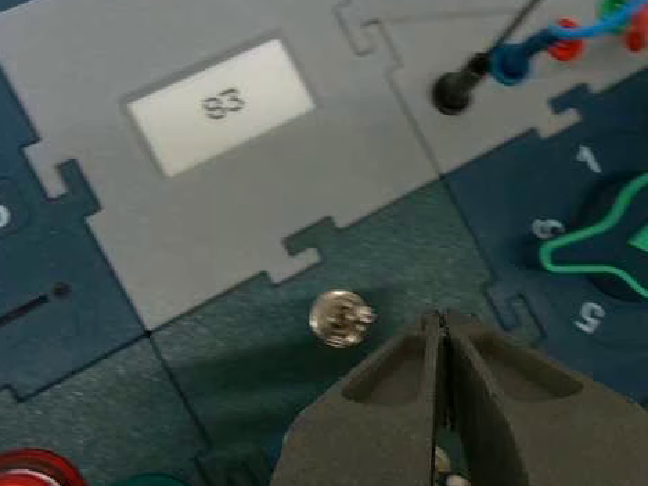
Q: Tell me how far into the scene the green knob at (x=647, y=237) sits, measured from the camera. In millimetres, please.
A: 172
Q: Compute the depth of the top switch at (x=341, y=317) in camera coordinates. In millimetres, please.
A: 184
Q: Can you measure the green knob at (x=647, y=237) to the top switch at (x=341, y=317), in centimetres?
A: 9.7
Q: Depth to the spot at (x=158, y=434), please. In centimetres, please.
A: 17.8
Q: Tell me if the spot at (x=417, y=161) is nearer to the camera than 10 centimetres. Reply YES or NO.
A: NO
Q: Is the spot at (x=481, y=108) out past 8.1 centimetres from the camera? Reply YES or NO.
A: YES
